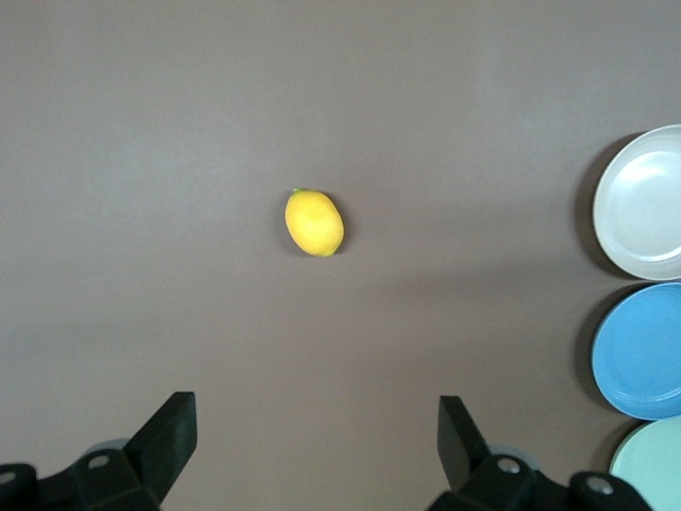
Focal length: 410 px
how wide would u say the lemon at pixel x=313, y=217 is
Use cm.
6.9 cm
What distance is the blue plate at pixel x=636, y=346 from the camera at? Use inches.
23.0 in
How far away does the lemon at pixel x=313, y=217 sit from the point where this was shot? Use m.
0.497 m
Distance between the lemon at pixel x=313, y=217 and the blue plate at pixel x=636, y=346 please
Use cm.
49.6 cm
